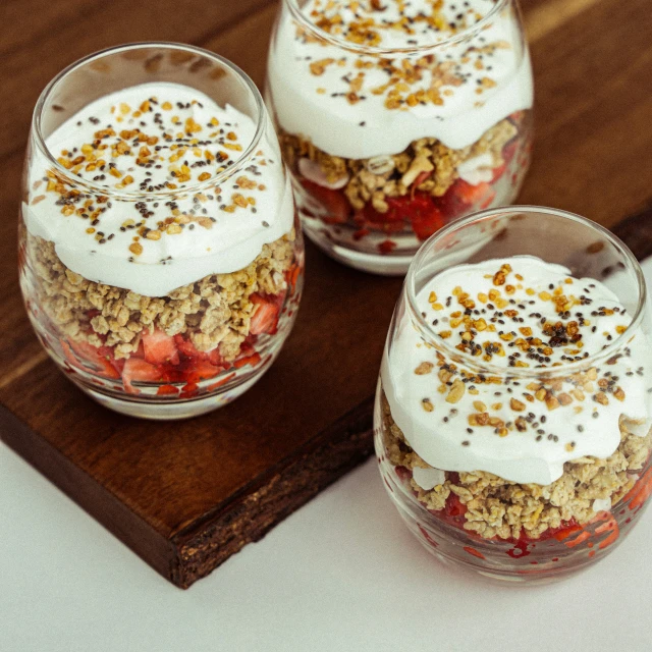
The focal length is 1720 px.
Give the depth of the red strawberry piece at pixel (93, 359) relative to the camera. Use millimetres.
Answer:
approx. 515mm
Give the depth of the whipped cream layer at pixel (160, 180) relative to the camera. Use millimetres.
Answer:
approx. 505mm
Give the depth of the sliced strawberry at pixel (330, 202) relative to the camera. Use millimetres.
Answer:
approx. 567mm
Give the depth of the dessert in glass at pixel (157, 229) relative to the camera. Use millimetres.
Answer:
approx. 490mm
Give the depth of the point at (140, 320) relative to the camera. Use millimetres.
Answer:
approx. 498mm
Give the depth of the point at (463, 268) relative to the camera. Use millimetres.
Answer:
approx. 506mm
